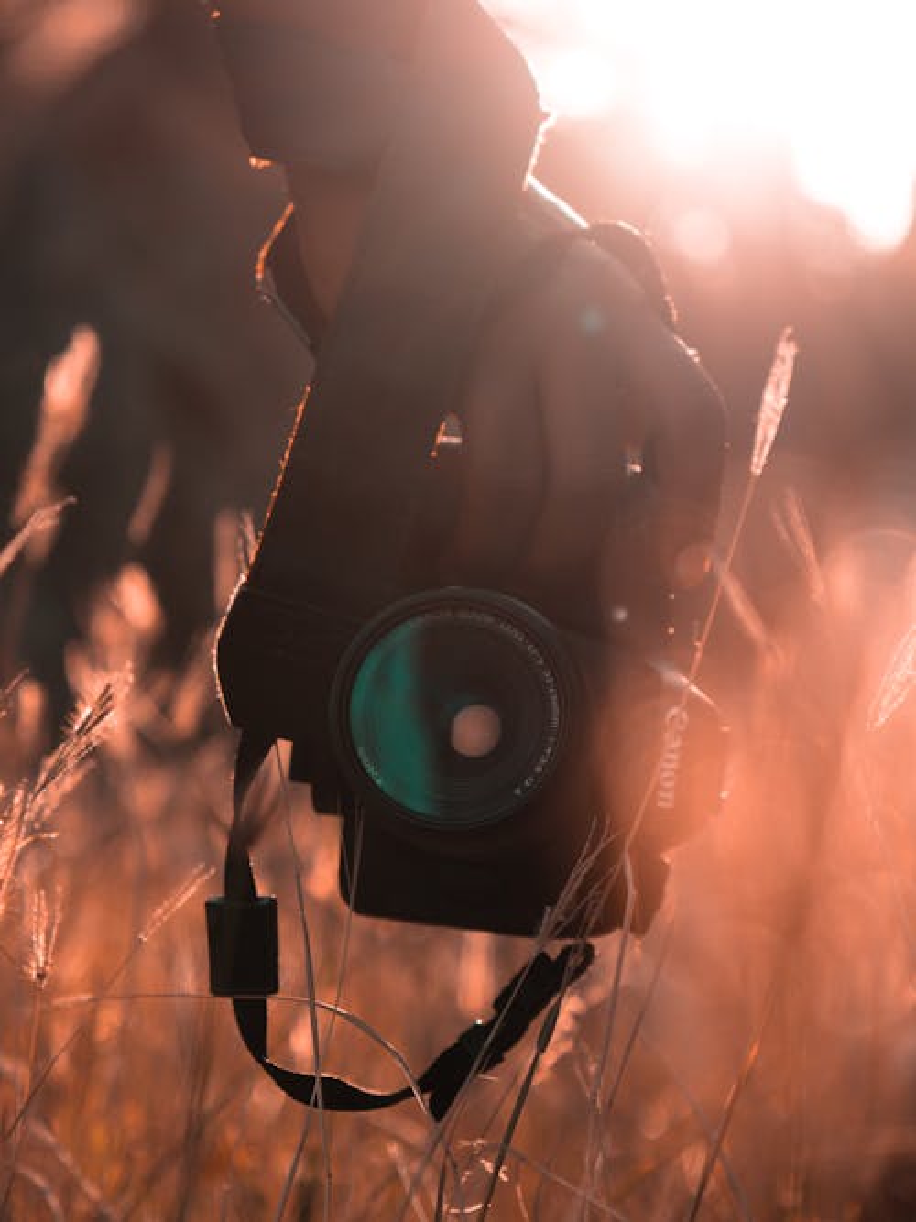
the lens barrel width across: 7 centimeters
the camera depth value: 60 centimeters
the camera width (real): 14 centimeters
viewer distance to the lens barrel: 60 centimeters
